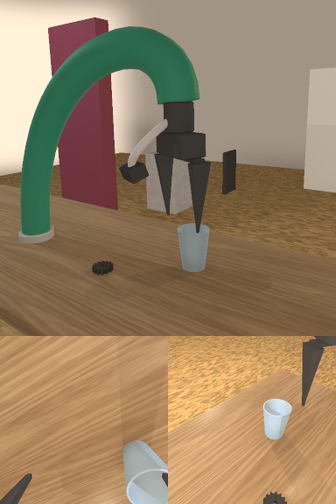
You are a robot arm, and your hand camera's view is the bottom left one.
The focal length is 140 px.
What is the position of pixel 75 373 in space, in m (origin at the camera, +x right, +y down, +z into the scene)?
(-0.012, -0.071, 0.222)

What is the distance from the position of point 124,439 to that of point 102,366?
0.129 meters

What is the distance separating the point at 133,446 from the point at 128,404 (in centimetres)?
7.0

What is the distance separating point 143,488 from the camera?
219 mm

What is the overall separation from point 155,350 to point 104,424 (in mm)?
135

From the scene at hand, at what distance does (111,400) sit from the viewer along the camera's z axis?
231 millimetres

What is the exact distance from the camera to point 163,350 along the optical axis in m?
0.199

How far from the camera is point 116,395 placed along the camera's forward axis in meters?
0.228

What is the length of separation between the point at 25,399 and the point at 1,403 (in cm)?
4.2

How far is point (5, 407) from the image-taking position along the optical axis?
251mm

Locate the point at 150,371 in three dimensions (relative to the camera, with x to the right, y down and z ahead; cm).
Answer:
(10.0, -7.3, 21.1)

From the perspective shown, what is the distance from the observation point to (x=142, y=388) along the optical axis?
0.724ft

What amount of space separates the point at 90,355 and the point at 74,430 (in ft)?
0.409

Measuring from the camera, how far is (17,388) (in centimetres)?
23.8

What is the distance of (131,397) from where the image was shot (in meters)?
0.227

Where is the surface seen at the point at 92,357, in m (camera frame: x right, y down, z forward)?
(0.012, -0.092, 0.211)

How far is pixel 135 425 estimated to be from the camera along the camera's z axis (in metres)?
0.243
